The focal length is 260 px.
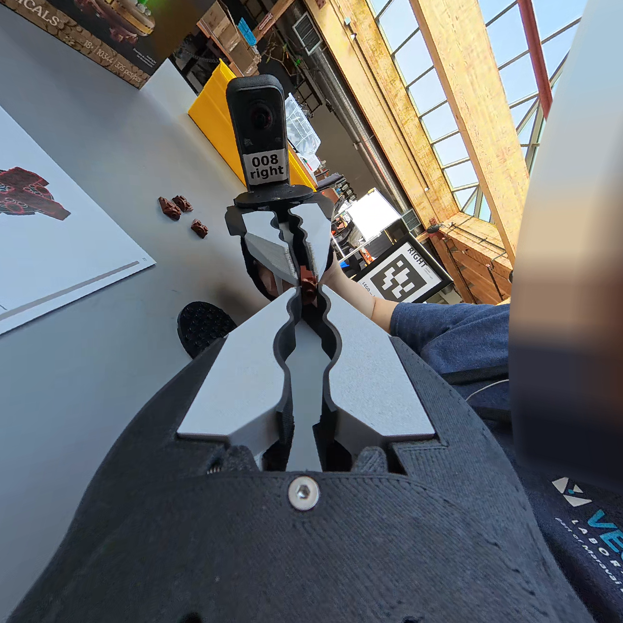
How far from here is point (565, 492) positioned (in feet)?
0.681

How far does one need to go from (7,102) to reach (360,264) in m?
4.531

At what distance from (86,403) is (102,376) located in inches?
0.56

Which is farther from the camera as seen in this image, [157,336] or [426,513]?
[157,336]

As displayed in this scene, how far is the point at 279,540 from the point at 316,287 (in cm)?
11.3

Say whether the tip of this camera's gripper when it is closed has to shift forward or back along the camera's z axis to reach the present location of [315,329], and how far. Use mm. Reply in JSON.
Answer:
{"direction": "forward", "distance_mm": 254}

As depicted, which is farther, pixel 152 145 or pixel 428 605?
pixel 152 145

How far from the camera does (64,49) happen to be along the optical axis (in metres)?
0.252

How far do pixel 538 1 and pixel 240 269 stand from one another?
761.3cm

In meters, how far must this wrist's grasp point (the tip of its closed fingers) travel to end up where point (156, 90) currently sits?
0.478

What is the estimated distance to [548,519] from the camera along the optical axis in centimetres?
19.8

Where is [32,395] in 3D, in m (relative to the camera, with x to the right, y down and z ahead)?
(-0.109, 0.033, 0.102)

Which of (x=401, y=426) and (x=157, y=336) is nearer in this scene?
(x=401, y=426)

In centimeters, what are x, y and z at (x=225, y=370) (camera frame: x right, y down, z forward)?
(-2.7, 1.9, 8.3)

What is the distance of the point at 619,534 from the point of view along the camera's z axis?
18.0 centimetres

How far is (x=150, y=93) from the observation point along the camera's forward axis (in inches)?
14.97

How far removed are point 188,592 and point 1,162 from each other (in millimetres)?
219

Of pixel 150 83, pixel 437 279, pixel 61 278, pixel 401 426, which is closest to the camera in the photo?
pixel 401 426

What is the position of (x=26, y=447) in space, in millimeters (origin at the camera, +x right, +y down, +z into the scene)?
(-102, 48, 93)

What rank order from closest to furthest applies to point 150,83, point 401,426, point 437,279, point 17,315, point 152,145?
point 401,426
point 17,315
point 152,145
point 150,83
point 437,279

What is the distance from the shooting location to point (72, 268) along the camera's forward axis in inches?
5.60

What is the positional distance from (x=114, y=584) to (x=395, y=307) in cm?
47.8

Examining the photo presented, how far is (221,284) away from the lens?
260 millimetres

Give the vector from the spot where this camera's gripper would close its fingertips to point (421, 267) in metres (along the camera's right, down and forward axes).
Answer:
(0.400, -0.143, 0.792)

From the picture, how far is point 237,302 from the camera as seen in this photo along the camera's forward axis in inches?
10.48

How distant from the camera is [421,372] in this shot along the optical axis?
0.081 m

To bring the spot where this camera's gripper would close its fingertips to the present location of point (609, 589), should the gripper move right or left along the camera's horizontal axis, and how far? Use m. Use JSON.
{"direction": "right", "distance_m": 0.186}
